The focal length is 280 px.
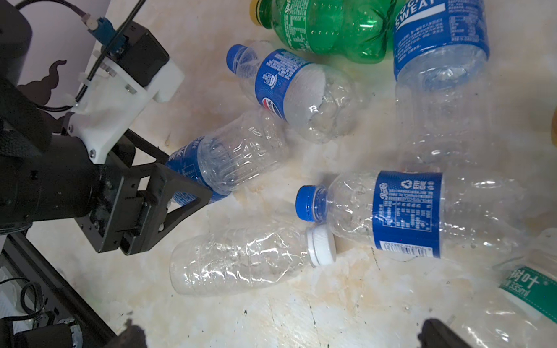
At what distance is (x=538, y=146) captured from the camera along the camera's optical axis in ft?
0.663

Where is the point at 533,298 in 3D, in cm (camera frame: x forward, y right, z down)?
(15.9, 14.6, 6.7)

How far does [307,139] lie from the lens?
0.263 m

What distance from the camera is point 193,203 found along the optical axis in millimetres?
267

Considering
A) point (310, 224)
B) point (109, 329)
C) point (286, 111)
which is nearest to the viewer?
point (286, 111)

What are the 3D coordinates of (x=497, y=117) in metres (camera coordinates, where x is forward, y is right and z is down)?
(0.217, 0.171, -0.041)

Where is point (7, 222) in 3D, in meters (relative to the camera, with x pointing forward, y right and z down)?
(0.174, -0.164, 0.028)

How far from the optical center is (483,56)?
19.1 centimetres

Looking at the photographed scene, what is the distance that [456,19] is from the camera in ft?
0.610

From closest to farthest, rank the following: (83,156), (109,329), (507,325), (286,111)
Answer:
1. (507,325)
2. (83,156)
3. (286,111)
4. (109,329)

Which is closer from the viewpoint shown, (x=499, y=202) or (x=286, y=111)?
(x=499, y=202)

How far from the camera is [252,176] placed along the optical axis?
29.5 cm

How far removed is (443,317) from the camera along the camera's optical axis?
0.211m

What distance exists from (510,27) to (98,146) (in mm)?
326

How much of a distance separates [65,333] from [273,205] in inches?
12.30

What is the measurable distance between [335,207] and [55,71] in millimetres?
632

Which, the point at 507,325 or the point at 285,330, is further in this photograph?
the point at 285,330

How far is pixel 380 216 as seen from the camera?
0.193 meters

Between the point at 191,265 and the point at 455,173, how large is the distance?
23.3 cm

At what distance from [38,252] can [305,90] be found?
549 millimetres

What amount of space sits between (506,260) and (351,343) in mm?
131

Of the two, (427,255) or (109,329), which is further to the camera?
(109,329)

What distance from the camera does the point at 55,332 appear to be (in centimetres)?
35.5
